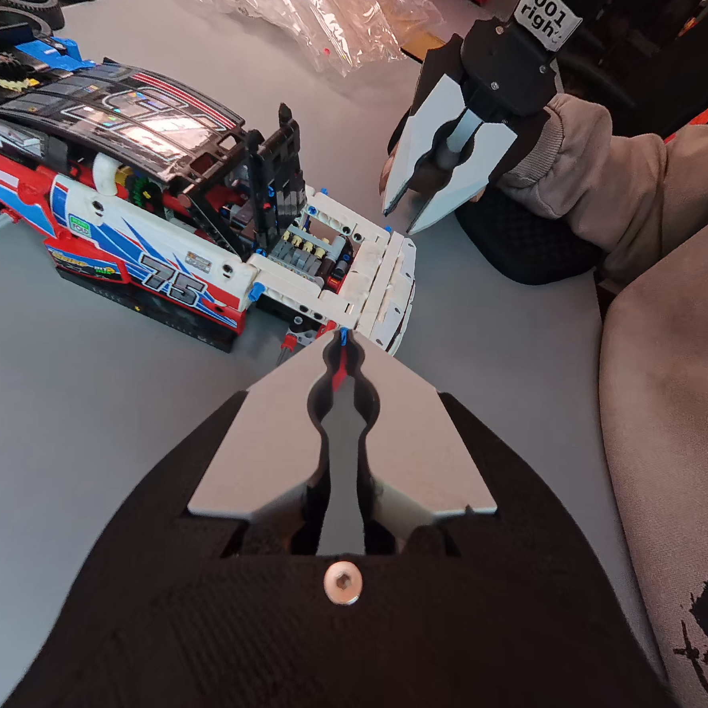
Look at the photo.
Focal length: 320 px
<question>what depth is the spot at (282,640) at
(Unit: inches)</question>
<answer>about 1.7 in</answer>
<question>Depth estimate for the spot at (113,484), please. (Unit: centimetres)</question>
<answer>about 13.5 cm</answer>
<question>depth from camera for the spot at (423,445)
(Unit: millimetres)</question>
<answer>about 79 mm</answer>
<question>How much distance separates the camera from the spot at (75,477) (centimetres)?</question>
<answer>about 13.2 cm</answer>
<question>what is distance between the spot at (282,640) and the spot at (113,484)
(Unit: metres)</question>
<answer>about 0.134 m</answer>
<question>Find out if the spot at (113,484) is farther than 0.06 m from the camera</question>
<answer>yes</answer>
